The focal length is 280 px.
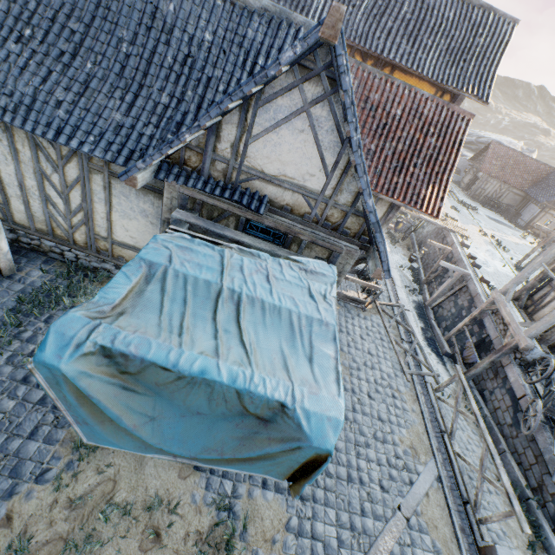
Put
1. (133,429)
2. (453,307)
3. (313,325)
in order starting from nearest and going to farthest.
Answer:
(133,429) < (313,325) < (453,307)

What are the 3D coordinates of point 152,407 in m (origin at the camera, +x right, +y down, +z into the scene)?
(-1.40, 1.45, 3.11)

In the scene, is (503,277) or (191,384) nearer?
(191,384)

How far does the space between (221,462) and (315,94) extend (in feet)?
17.8

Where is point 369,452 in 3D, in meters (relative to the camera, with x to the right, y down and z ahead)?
(2.07, 3.92, 6.22)

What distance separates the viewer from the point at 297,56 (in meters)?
3.72

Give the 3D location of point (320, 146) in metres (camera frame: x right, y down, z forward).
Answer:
(0.73, -2.24, 4.73)

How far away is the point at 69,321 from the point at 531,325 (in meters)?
14.0

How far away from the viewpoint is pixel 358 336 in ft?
29.2

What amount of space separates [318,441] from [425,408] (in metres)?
6.26

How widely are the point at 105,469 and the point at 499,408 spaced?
12905 mm

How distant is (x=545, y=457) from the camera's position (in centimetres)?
820

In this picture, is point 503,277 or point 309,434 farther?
point 503,277

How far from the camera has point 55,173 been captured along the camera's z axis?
5941mm

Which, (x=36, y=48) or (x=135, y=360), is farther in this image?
(x=36, y=48)

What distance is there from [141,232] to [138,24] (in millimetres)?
3993

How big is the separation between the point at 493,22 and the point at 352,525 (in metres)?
18.7

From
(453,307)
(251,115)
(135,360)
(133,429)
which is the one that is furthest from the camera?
(453,307)

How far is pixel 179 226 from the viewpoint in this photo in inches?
193

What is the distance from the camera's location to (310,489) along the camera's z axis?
208 inches

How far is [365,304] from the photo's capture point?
405 inches

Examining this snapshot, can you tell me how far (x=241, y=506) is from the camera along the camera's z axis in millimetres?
4766

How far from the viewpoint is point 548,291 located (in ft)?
37.5
